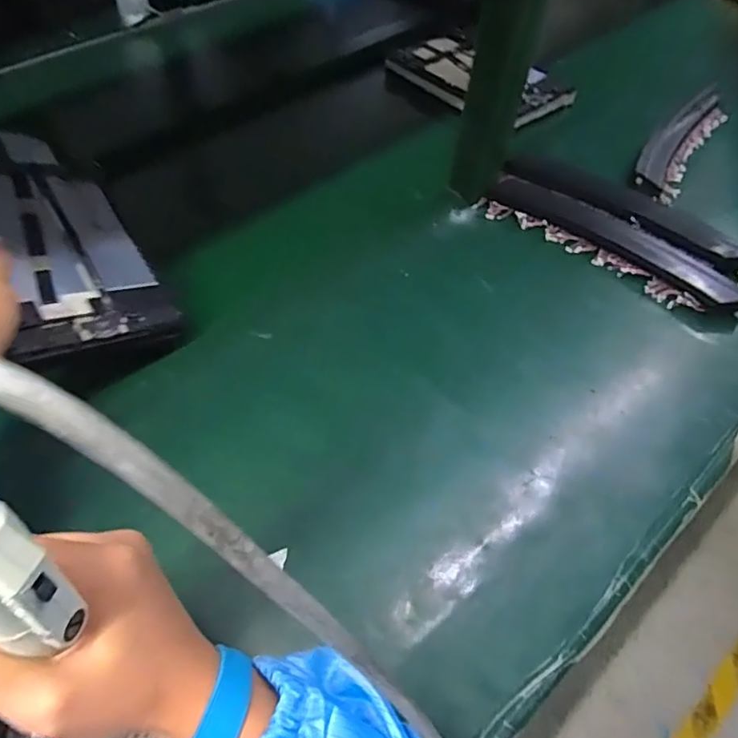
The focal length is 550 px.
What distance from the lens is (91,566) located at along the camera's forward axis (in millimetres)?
229

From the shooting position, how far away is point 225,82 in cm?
107.9

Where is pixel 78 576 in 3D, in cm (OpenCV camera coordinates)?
(-12.3, 8.8, 22.5)

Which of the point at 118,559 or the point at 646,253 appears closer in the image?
the point at 118,559

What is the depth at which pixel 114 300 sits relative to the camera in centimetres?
45.9

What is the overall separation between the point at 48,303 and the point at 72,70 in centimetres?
67.1

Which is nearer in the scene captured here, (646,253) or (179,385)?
(179,385)

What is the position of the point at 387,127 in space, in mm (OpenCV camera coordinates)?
(28, -397, 909)

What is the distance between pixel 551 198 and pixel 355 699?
561mm

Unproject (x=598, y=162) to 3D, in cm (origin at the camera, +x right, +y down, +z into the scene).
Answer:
(28.7, -26.0, 71.0)

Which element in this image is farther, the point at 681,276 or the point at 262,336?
the point at 681,276

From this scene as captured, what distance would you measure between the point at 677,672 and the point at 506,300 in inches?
34.39

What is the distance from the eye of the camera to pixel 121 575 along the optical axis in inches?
9.25

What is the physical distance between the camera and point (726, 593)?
3.634 ft

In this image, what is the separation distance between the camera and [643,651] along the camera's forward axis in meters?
1.046

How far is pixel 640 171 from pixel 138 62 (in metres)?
0.841

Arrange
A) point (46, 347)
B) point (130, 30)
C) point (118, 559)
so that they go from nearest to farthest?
point (118, 559), point (46, 347), point (130, 30)

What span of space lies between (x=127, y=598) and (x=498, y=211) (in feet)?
1.820

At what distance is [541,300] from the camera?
57.4 cm

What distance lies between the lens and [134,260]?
0.499 m

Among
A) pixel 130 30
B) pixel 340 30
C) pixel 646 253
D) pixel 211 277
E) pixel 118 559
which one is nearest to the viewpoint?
pixel 118 559

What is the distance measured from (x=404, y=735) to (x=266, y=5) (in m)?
1.206

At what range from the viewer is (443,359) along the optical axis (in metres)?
0.527
